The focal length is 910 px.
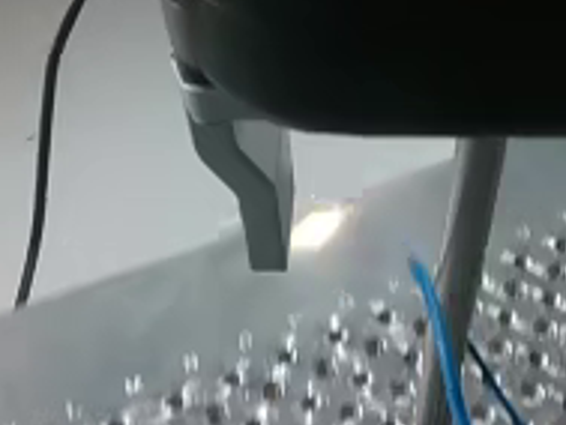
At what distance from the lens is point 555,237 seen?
14.00 inches

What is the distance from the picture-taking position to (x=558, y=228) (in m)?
0.359

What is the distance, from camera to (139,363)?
324mm

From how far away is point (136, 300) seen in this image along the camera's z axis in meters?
0.343

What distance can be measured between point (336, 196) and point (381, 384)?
94 mm

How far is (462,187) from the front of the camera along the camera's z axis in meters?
0.210

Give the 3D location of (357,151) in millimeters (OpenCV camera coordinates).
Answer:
(33, -27, 398)

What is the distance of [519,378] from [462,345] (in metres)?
0.075

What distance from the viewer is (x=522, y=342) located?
322 millimetres

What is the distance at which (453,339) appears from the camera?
246 mm

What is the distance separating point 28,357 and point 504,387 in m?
0.165

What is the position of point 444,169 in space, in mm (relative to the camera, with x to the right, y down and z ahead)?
(69, -19, 385)

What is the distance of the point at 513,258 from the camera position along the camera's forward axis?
349 millimetres

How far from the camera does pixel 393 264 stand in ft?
1.146

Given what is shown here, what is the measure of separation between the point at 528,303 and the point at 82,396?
0.530ft

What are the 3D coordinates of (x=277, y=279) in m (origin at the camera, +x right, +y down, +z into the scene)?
(-0.002, 0.025, 0.346)
